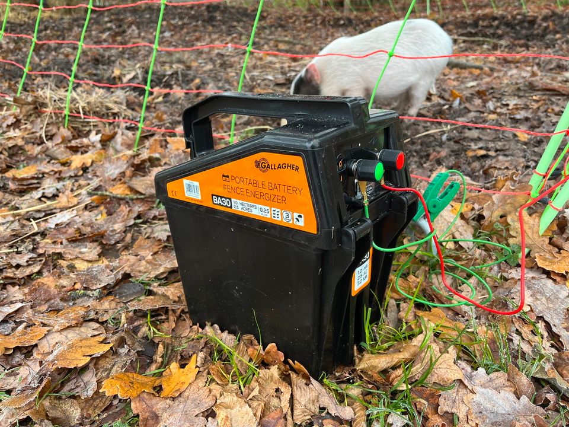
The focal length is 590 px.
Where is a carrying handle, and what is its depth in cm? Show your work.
Position in the image: (265, 110)
Edges: (182, 120), (365, 101)
Apparent size = sqrt((365 - 182)^2 + (120 - 101)^2) = 184 px
Physical size: about 20.4 cm
Distance = focal length * physical size / apparent size = 590 * 20.4 / 184 = 65.4 cm
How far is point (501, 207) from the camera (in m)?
0.942
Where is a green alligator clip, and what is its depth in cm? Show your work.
Position in the image: (437, 198)
Edges: (415, 221), (449, 175)
Apparent size = sqrt((449 - 415)^2 + (221 - 175)^2) = 57 px
Physical size: about 7.4 cm
Distance = focal length * physical size / apparent size = 590 * 7.4 / 57 = 76.6 cm
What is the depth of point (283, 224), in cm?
61.7
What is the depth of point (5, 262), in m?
0.929
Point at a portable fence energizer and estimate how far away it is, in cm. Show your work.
Position in the image: (288, 220)
Edges: (285, 353), (293, 97)
Apparent size = sqrt((293 - 285)^2 + (353 - 97)^2) = 256 px
Physical size: about 28.1 cm
Distance = focal length * physical size / apparent size = 590 * 28.1 / 256 = 64.8 cm
